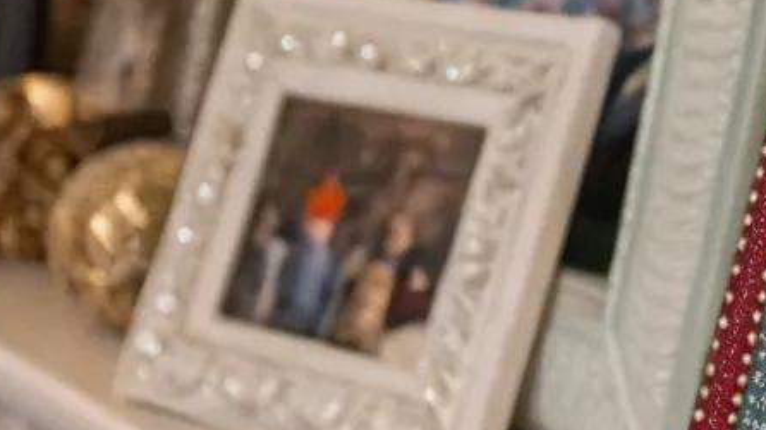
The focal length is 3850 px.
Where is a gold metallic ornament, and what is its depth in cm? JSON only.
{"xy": [114, 226], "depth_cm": 119.7}
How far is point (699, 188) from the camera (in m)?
1.03
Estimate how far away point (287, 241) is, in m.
1.12
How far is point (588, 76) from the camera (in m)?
1.06
